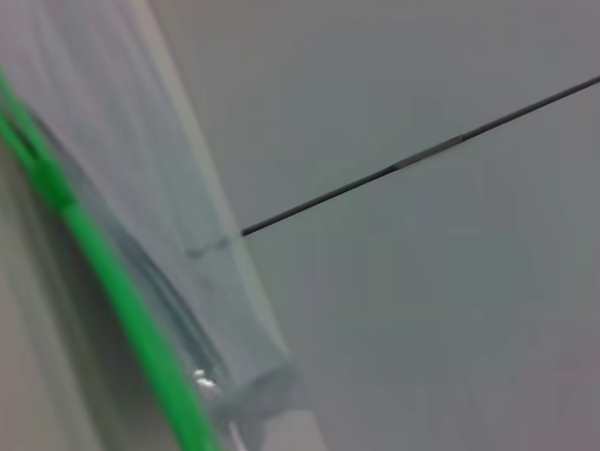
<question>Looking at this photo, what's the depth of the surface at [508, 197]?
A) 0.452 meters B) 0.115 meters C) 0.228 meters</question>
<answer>A</answer>
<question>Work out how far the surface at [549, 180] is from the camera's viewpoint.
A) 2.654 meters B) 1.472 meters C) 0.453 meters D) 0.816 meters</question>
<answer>C</answer>
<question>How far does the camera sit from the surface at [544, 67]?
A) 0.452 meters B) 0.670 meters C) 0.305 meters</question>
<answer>A</answer>
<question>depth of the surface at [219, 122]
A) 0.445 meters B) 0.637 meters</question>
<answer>A</answer>
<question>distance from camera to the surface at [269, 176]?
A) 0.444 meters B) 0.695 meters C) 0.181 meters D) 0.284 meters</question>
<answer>A</answer>
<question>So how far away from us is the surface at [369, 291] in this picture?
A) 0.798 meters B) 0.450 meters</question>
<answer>B</answer>
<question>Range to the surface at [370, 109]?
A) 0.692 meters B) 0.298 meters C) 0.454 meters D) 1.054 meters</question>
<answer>C</answer>
